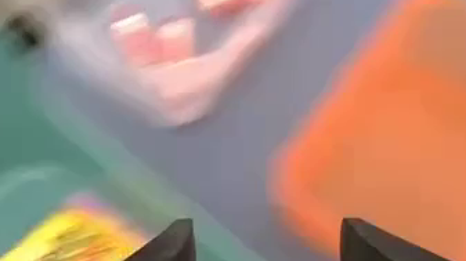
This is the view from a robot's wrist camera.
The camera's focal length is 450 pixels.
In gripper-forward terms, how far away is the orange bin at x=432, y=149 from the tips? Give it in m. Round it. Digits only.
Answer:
0.20
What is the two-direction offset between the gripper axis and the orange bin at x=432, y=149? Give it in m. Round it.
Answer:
right 0.13, down 0.04
